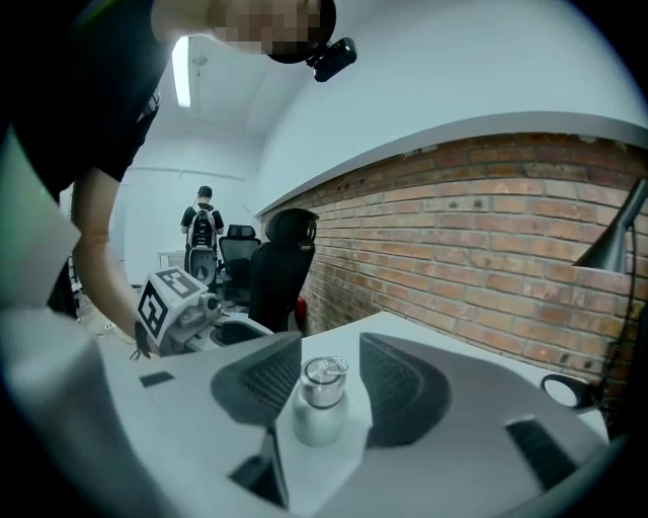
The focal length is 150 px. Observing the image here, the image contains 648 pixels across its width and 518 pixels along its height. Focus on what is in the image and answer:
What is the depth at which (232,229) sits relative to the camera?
162.2cm

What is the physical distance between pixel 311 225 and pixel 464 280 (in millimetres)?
645

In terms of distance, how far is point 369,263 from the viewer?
725 millimetres

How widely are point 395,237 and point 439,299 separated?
301mm

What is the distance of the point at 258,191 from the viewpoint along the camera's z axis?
2374mm

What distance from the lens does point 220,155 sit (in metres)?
2.241

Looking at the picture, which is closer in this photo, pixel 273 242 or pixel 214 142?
pixel 273 242

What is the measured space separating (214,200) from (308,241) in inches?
108.70

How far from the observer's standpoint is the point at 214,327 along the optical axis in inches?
6.77

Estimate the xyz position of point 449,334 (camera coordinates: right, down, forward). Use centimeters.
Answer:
(42.1, 25.9, 41.9)

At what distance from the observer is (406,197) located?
562 millimetres

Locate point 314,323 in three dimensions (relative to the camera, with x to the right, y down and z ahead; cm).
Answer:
(-10.1, 48.8, 112.8)

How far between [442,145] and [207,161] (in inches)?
137.06

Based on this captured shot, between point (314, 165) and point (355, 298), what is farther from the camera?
point (314, 165)

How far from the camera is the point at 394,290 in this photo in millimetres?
610

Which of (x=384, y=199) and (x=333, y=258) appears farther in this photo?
(x=333, y=258)

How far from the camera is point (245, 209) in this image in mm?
2689

